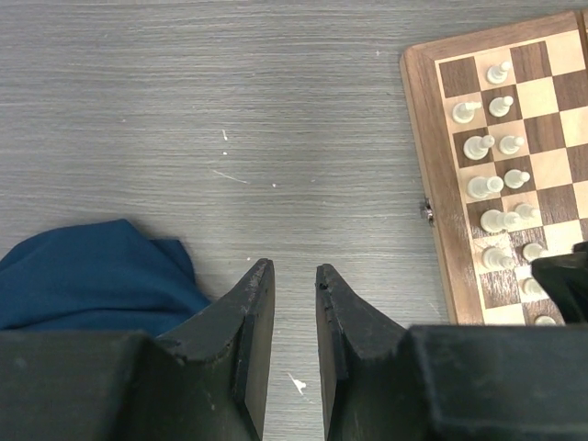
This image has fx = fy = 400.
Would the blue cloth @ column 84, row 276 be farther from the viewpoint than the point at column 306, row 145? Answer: no
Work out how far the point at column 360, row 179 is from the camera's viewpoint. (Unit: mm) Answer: It's roughly 369 mm from the lens.
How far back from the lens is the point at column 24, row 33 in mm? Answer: It's about 396 mm away.
